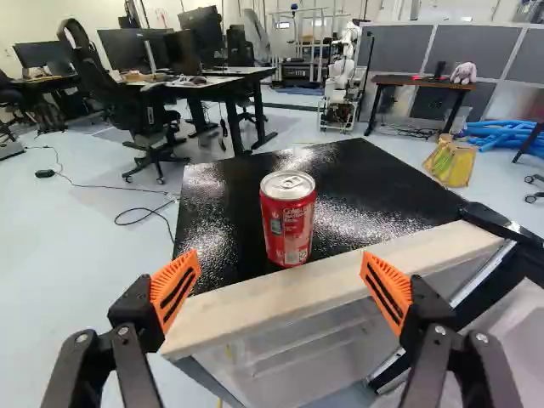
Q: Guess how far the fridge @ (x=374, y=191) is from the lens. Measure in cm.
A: 36.5cm.
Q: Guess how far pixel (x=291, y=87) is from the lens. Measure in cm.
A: 552.0cm.
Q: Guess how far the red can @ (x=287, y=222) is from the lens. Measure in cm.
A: 19.8cm.
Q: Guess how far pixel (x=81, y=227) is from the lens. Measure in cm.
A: 146.7cm.
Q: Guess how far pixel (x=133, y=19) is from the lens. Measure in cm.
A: 274.5cm.
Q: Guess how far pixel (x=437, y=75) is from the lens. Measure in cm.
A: 245.4cm.
